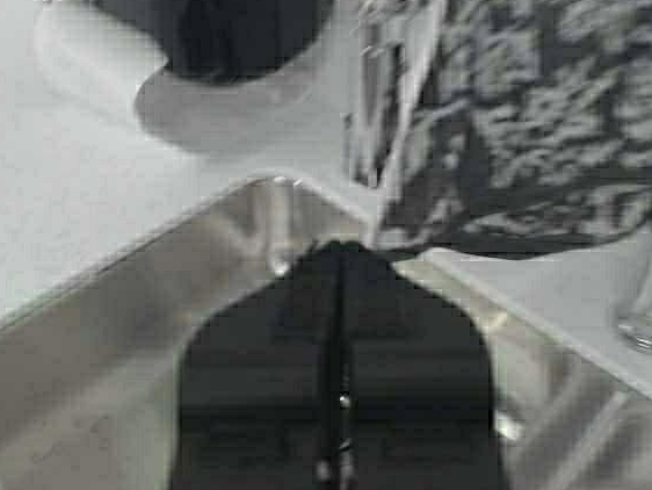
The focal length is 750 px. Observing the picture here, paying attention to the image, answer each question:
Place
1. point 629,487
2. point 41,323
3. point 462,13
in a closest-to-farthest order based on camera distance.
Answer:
point 462,13
point 629,487
point 41,323

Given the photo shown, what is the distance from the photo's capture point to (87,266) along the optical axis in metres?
0.591

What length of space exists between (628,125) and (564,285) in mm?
219

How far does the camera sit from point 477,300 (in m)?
0.555

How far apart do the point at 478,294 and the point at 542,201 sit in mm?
164

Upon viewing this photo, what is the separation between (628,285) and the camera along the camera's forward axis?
0.540 m

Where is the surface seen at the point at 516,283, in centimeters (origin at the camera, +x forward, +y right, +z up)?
(56.3, 14.5, -3.0)

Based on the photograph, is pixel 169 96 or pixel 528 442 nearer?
pixel 528 442

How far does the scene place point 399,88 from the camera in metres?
0.329

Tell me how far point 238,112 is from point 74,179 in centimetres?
16.7

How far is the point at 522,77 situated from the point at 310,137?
0.371m

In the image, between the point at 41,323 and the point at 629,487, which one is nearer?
the point at 629,487

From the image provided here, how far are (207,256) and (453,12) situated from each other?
0.396m

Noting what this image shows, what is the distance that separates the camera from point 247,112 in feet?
2.408

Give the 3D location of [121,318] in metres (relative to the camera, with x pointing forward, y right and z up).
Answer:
(0.631, -0.169, -0.061)

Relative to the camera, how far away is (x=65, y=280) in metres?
0.581

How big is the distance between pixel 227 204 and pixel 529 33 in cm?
36.8

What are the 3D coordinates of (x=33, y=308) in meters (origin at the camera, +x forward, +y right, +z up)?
(0.564, -0.216, -0.047)

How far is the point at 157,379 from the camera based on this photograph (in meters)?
0.662

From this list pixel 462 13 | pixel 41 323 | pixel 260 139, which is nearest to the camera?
pixel 462 13

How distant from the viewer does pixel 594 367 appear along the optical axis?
0.503m

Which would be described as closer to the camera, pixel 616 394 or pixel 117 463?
pixel 616 394

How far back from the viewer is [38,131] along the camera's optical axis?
719 millimetres
